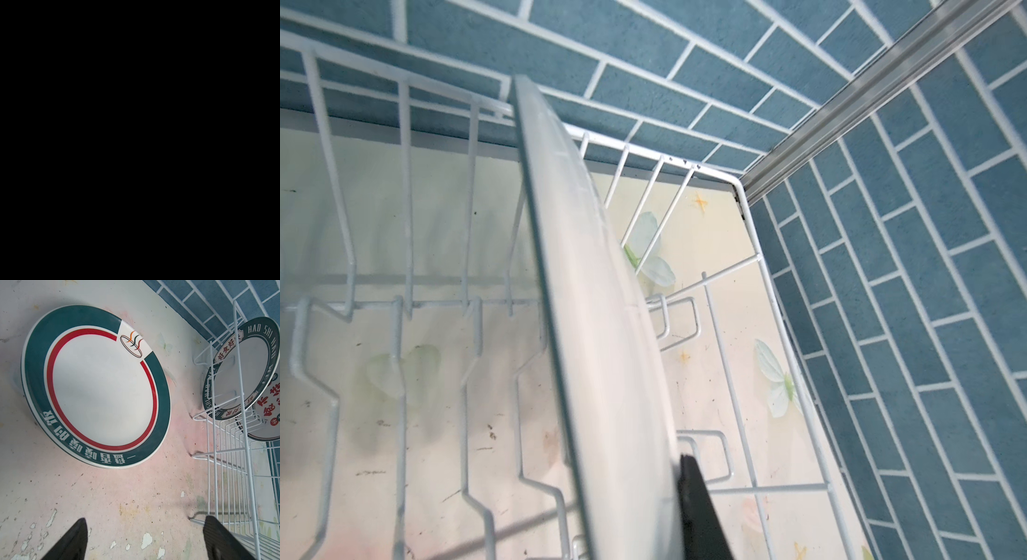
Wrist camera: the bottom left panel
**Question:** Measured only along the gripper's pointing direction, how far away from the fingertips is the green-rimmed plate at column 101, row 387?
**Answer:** approximately 165 mm

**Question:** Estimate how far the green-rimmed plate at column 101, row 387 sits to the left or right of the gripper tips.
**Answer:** left by 59 mm

